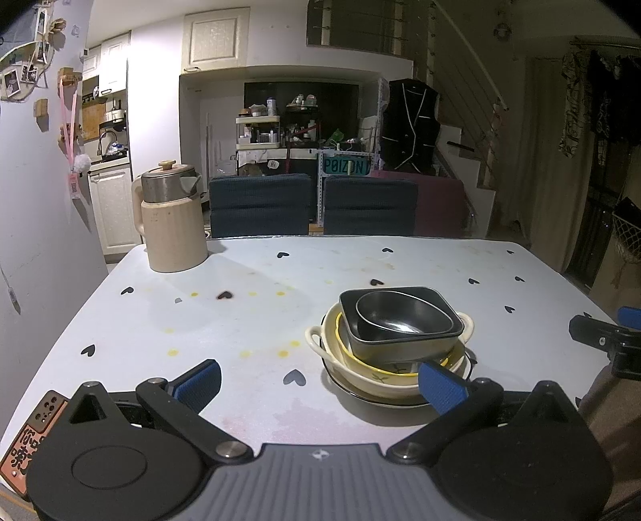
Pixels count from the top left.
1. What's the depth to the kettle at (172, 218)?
531 mm.
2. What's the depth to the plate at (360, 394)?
316 mm.
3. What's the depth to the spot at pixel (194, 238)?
587 mm.
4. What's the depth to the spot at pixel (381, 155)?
1933 mm.
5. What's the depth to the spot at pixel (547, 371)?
365 mm.
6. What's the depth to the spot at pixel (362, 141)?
2020 mm.
